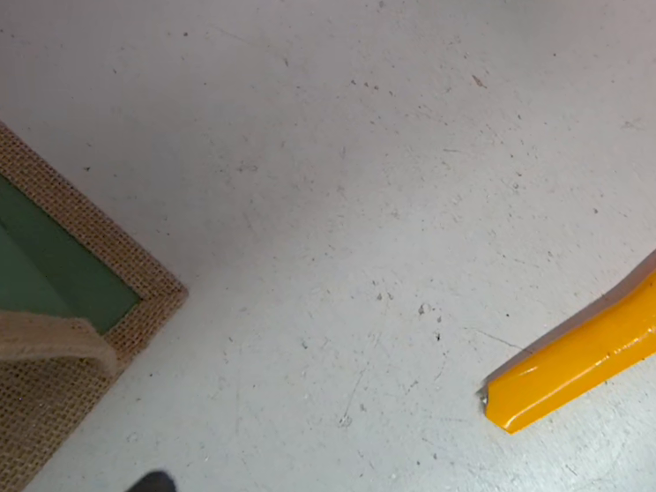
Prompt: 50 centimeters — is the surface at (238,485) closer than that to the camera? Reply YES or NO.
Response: YES.

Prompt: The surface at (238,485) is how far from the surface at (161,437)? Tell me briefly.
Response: That's roughly 3.6 centimeters.

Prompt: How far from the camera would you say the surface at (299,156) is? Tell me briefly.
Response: 28.3 centimeters.

